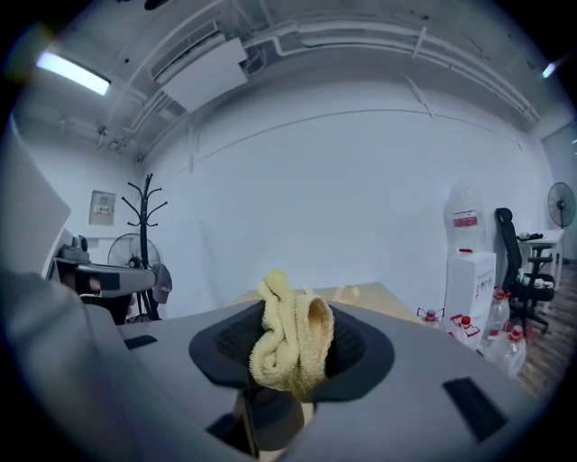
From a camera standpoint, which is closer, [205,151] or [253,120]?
[253,120]

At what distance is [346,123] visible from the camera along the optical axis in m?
0.960

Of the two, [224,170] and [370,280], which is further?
[224,170]

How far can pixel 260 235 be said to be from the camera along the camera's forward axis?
3.657 feet

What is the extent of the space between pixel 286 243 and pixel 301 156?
2.377ft

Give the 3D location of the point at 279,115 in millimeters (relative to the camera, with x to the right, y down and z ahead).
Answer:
(-110, -1165, 1136)

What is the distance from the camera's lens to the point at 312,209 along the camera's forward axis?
3.322ft

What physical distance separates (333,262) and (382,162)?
2.806ft

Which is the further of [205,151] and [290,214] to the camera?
[205,151]

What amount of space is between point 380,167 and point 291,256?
0.971m

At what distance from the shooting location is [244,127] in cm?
124.1

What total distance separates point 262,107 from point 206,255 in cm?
171.3

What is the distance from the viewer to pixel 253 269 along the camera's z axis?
1116 mm

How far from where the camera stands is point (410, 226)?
812 mm

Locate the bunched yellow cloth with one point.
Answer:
(291, 347)

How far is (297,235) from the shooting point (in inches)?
40.69

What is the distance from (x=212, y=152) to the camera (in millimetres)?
1346

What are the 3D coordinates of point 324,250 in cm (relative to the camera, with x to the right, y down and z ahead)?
(24.0, 13.4, 97.5)
